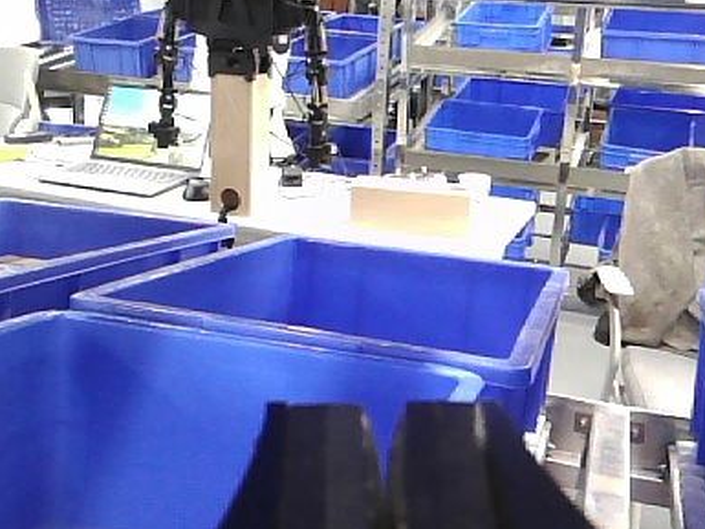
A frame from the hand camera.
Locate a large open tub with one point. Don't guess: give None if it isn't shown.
(11, 500)

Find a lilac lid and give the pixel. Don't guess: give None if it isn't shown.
None

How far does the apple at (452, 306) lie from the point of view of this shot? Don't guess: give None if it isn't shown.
None

